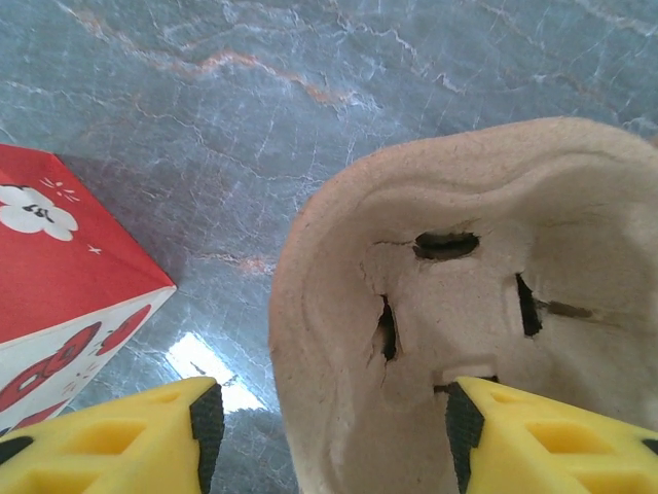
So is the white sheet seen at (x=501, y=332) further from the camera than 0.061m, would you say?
I can't tell, because I don't see any white sheet.
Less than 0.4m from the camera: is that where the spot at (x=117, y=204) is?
yes
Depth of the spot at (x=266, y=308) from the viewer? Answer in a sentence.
It's 0.227m away.
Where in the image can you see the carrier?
(x=473, y=309)
